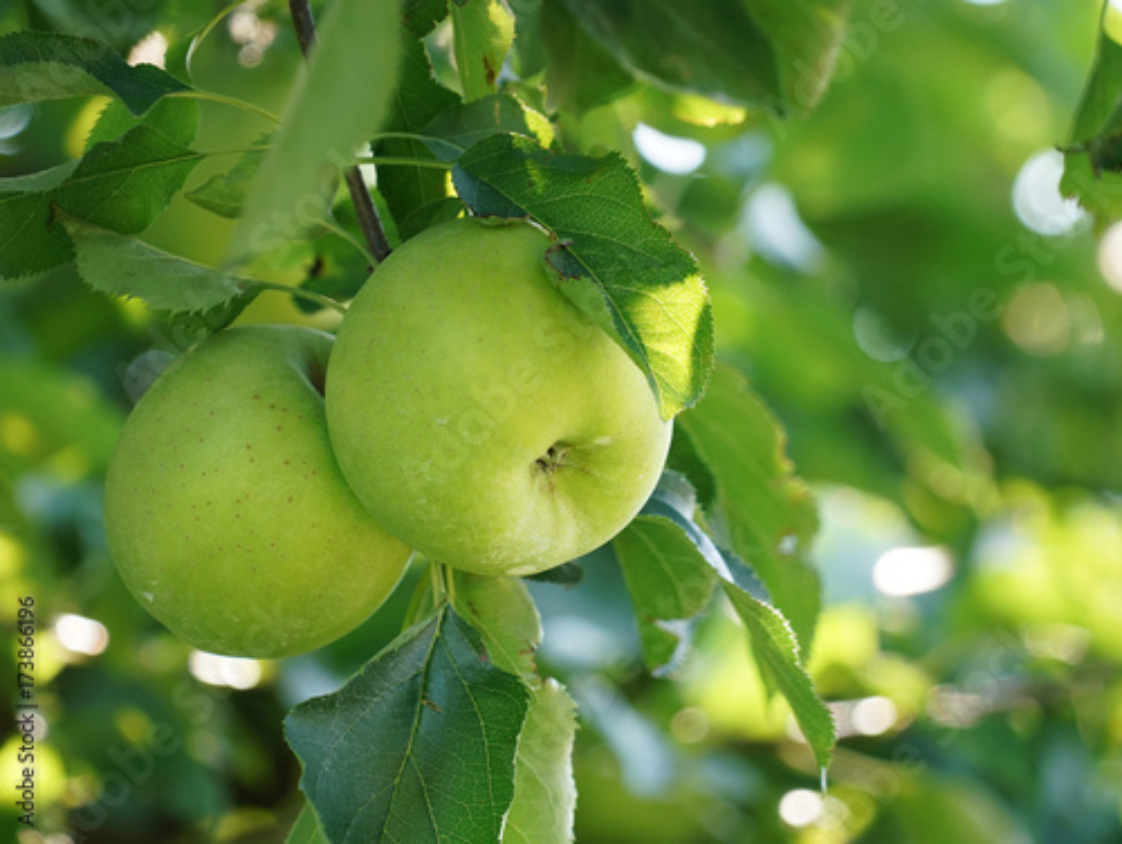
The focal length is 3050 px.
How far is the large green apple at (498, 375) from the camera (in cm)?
61.0
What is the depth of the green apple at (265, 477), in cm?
63.6
